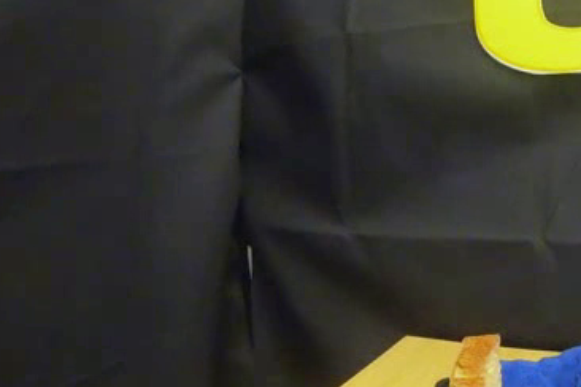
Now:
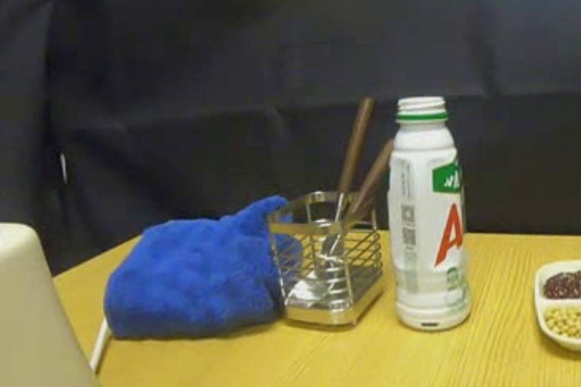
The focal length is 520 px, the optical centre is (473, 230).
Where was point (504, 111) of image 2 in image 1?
out of view
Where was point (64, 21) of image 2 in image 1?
[259, 107]
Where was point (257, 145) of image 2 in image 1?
[522, 269]
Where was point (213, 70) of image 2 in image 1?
[471, 190]
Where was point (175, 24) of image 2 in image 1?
[421, 135]
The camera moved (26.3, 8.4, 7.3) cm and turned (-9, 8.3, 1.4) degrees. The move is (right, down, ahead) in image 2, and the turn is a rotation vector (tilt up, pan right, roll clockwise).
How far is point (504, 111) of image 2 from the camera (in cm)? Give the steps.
In image 1: out of view, so can't triangulate
Depth by eye: about 60.0 cm
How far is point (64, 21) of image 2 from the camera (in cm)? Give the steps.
In image 1: (259, 107)
Lens distortion: too large to triangulate
Depth by eye: about 66.9 cm
